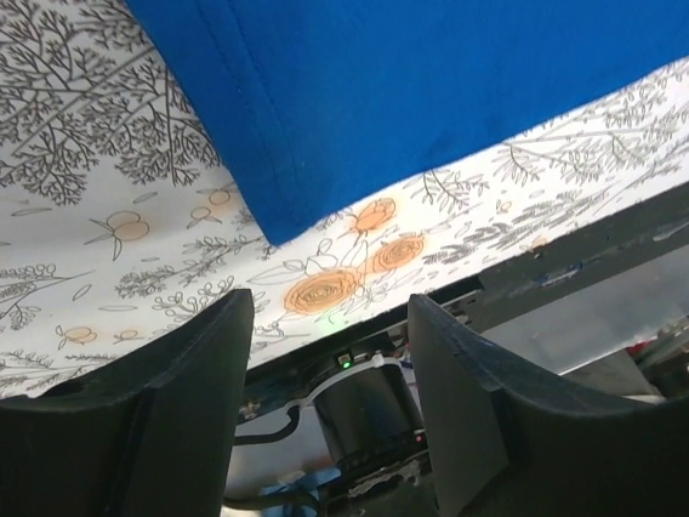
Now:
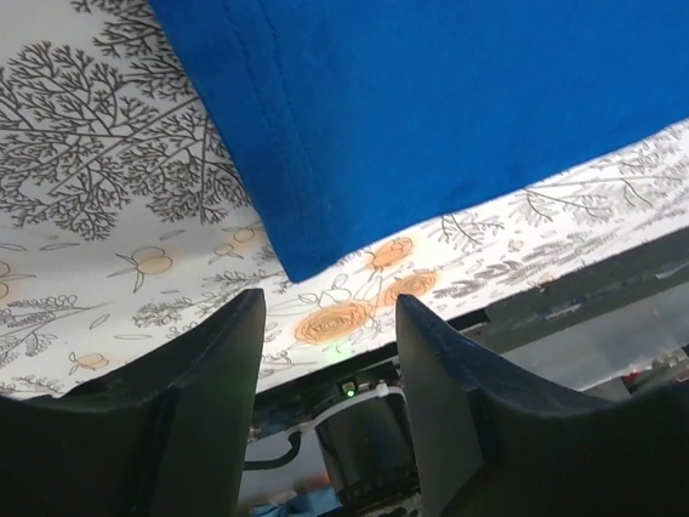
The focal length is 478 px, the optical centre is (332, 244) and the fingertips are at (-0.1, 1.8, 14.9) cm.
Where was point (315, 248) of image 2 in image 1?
[293, 209]
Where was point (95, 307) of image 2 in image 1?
[75, 277]
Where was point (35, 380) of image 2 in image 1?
[24, 355]
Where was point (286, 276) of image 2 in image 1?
[268, 241]
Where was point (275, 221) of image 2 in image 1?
[249, 181]
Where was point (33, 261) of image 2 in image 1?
[6, 228]
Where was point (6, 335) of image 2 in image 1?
out of view
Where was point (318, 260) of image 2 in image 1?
[297, 221]
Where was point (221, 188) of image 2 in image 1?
[190, 147]
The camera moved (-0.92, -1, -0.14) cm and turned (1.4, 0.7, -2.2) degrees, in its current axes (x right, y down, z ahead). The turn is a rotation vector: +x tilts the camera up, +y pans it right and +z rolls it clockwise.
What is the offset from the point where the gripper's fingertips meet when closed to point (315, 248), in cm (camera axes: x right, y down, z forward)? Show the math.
Same point in image 1: (293, 209)
Lens distortion: small
Corrected for the turn = (293, 209) rotated by (-1.4, -0.7, 2.2) degrees = (288, 219)
Disparity in y = 219 − 248 = -29 px
Pixels from centre = 219 − 244 = -25 px
Depth = (focal length × move down − pixels from centre × move ahead) / disparity = (478 × (-1) − (-25) × (-0.14)) / (-29) = (-478 − 3.5) / (-29) = -481.5 / (-29) = 16.6 cm
Right of the camera = (x − centre x) × depth / focal length = (315 − 332) × 16.6 / 478 = -0.6 cm
Down from the camera = (y − centre y) × depth / focal length = (248 − 244) × 16.6 / 478 = 0.1 cm
From the fingertips = (right, down, depth) − fingertips = (-0.6, 0.1, 16.6) − (-0.1, 1.8, 14.9) = (-0.5, -1.7, 1.7) cm
Between the fingers? no
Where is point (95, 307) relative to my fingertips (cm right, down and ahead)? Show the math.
Same point in image 1: (75, 277)
Lens distortion: small
Corrected for the turn = (75, 277) rotated by (-1.4, -0.7, 2.2) degrees = (66, 279)
Disparity in x = 66 − 95 = -29 px
Pixels from centre = 66 − 332 = -266 px
Depth = (focal length × move right − pixels from centre × move ahead) / disparity = (478 × (-0.92) − (-266) × (-0.14)) / (-29) = (-439.76 − 37.24) / (-29) = -477 / (-29) = 16.4 cm
Right of the camera = (x − centre x) × depth / focal length = (95 − 332) × 16.4 / 478 = -8.1 cm
Down from the camera = (y − centre y) × depth / focal length = (307 − 244) × 16.4 / 478 = 2.2 cm
From the fingertips = (right, down, depth) − fingertips = (-8.1, 2.2, 16.4) − (-0.1, 1.8, 14.9) = (-8.0, 0.4, 1.5) cm
Between the fingers? no
